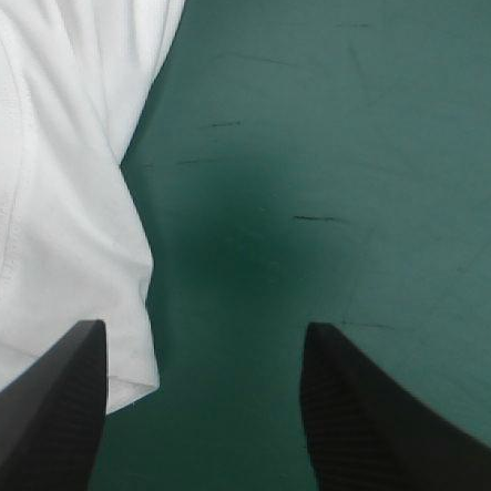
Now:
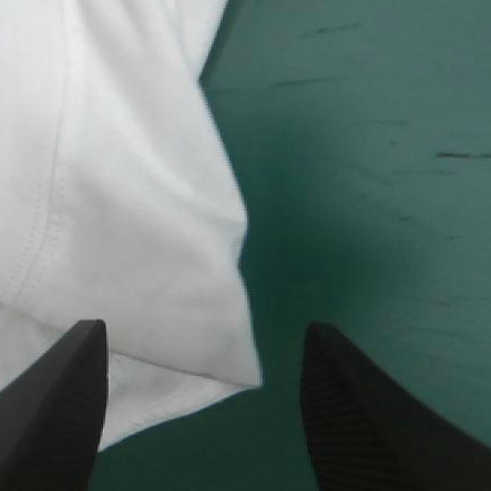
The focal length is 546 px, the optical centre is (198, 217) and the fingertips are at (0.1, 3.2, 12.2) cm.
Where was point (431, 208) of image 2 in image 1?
[288, 257]
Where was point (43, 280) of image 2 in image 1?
out of view
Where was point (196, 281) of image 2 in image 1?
[113, 310]
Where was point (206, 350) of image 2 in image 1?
[120, 362]
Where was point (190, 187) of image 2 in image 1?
[110, 241]
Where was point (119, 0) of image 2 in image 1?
[62, 107]
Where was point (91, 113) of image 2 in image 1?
[39, 186]
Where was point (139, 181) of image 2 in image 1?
[72, 236]
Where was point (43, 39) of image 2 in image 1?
[6, 132]
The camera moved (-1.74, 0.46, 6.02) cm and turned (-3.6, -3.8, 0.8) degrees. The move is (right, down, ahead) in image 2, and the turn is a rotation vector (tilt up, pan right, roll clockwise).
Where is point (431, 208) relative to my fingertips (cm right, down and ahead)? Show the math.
Match in image 1: (288, 257)
Lens distortion: small
With the camera's turn undone = (288, 257) rotated by (3.6, 3.8, -0.8) degrees = (326, 221)
Parallax in x = 326 - 431 = -105 px
Pixels from centre = 326 - 198 = 128 px
Depth = (focal length × move right - pixels from centre × move ahead) / parallax = (546 × (-1.74) - 128 × 6.02) / (-105) = (-950.04 - 770.56) / (-105) = -1720.6 / (-105) = 16.4 cm
Right of the camera = (x - centre x) × depth / focal length = (431 - 198) × 16.4 / 546 = 7.0 cm
Down from the camera = (y - centre y) × depth / focal length = (208 - 217) × 16.4 / 546 = -0.3 cm
Offset = (right, down, depth) - fingertips = (7.0, -0.3, 16.4) - (0.1, 3.2, 12.2) = (6.9, -3.5, 4.2) cm
Between the fingers? no
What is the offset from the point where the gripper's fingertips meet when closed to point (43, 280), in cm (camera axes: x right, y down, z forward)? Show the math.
Match in image 1: out of view, so can't triangulate
Estimated depth ≈ 16.0 cm
Right of the camera = (x - centre x) × depth / focal length = (43 - 198) × 16.0 / 546 = -4.5 cm
Down from the camera = (y - centre y) × depth / focal length = (280 - 217) × 16.0 / 546 = 1.8 cm
Offset = (right, down, depth) - fingertips = (-4.5, 1.8, 16.0) - (0.1, 3.2, 12.2) = (-4.6, -1.4, 3.8) cm
Between the fingers? no
